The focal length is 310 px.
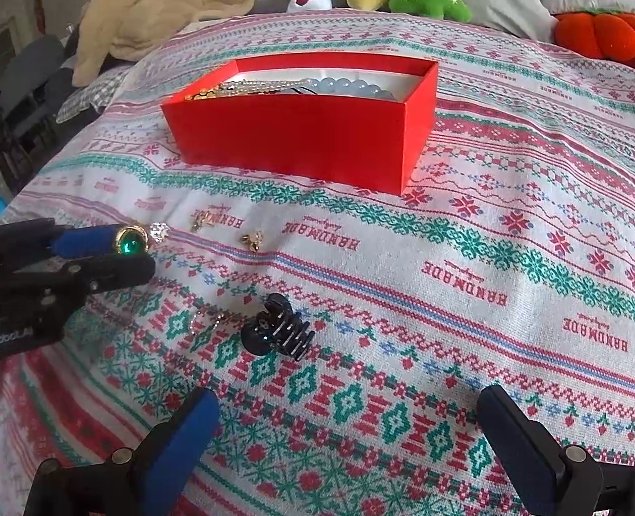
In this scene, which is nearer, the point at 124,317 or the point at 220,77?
the point at 124,317

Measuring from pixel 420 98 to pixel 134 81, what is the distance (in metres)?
0.762

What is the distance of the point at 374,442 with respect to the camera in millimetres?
87

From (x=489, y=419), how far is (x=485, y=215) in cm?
10.4

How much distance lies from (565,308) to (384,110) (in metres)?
0.123

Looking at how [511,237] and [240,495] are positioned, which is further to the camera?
[511,237]

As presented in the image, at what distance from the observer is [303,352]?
0.111m

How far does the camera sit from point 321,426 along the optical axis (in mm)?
92

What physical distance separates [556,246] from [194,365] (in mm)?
181

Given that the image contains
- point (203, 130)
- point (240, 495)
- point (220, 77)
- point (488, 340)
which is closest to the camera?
point (240, 495)

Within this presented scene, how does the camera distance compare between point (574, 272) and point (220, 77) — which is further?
point (220, 77)

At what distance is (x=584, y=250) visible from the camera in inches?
4.79

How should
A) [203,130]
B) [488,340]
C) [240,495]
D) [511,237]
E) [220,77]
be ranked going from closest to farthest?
[240,495] → [488,340] → [511,237] → [203,130] → [220,77]

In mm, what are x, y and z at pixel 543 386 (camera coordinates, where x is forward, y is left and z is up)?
(89, -87, -47)

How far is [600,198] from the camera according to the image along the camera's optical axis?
0.465 feet

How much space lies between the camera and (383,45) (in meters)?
0.316

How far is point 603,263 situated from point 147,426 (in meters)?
0.232

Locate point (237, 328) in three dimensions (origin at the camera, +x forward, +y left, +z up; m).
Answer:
(0.125, 0.034, -0.029)

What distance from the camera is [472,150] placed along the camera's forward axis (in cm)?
18.3

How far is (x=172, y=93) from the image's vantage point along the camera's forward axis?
33.9cm

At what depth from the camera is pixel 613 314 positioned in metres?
0.097

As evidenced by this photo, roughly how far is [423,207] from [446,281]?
4.8 cm

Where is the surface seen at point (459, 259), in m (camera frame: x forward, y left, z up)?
(0.129, -0.063, 0.001)
